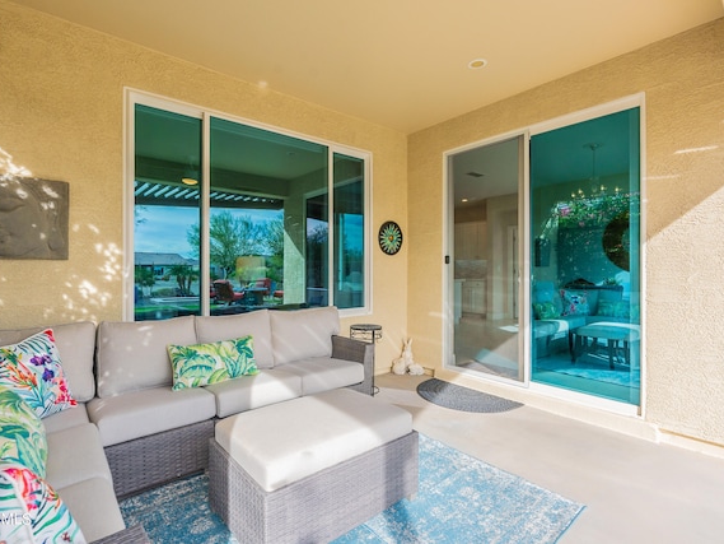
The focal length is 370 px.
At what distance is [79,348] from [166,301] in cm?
88

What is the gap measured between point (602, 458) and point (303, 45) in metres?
3.82

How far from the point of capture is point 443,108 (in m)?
4.29

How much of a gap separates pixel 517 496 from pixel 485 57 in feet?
10.8

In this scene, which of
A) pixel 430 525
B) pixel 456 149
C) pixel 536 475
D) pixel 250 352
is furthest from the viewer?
pixel 456 149

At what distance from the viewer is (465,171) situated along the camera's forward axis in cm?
453

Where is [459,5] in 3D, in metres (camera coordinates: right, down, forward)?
(0.67, -1.82, 2.60)

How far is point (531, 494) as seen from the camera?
2.20m

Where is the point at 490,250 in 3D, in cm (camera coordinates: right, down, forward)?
(143, -24, 426)

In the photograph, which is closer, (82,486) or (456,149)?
(82,486)

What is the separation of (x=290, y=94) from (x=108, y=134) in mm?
1814

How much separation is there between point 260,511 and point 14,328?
7.37ft

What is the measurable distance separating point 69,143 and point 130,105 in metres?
0.56

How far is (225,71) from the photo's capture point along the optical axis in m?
3.43

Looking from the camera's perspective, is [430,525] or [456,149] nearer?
[430,525]

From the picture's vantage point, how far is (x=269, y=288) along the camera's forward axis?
3860mm

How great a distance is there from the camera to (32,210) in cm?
251

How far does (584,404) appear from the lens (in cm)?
342

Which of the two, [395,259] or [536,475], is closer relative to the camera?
[536,475]

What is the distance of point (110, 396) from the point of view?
234cm

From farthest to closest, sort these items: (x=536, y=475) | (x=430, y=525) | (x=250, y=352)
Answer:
1. (x=250, y=352)
2. (x=536, y=475)
3. (x=430, y=525)

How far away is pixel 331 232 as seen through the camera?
440cm

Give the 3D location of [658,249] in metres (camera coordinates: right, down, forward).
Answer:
(2.33, -0.18, 3.05)
